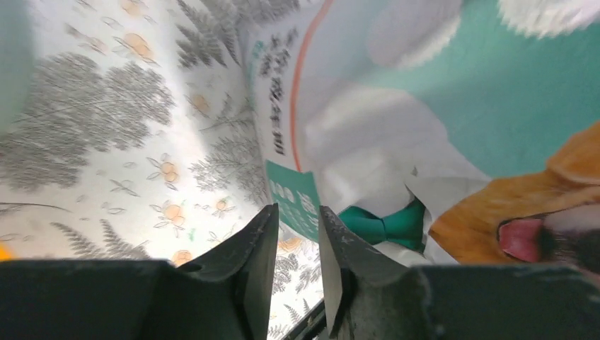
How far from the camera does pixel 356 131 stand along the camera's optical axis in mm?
152

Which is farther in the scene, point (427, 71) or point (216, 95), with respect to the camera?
point (216, 95)

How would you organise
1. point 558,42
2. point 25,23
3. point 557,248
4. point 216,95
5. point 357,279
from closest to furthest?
point 357,279, point 558,42, point 557,248, point 25,23, point 216,95

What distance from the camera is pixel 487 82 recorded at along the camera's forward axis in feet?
0.38

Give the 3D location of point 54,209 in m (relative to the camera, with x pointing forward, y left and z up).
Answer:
(0.204, 0.167, -0.024)

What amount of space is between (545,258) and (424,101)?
8.4 cm

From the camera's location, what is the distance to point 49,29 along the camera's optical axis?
0.19 metres

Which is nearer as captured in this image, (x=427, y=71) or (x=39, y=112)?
(x=427, y=71)

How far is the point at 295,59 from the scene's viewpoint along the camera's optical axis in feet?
0.59

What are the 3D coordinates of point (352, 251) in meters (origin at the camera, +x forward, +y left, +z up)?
(0.087, -0.015, -0.023)

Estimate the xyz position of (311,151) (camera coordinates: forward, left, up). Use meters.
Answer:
(0.173, -0.006, 0.012)

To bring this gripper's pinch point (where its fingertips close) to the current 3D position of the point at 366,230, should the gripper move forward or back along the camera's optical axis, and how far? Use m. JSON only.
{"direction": "forward", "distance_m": 0.020}

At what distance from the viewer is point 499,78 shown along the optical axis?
113mm

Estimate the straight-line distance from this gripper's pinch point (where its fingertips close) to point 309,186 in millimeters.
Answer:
41

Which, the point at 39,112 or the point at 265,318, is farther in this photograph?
the point at 39,112

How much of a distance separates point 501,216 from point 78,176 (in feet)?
0.84

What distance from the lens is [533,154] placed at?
0.12 m

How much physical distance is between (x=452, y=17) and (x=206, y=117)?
0.669 feet

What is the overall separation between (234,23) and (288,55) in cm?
10.8

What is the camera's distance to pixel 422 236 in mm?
155

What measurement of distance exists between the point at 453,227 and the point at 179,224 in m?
0.21

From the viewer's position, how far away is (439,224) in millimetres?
149

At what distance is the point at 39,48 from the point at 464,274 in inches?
10.11

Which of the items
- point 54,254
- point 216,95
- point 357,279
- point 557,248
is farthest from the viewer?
point 216,95

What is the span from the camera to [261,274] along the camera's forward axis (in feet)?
0.31

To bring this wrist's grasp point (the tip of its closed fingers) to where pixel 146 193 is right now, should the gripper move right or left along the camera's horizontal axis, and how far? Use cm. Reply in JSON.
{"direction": "left", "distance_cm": 11.9}

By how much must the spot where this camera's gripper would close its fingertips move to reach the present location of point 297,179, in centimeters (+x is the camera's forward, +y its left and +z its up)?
(4.8, 0.0, 1.5)
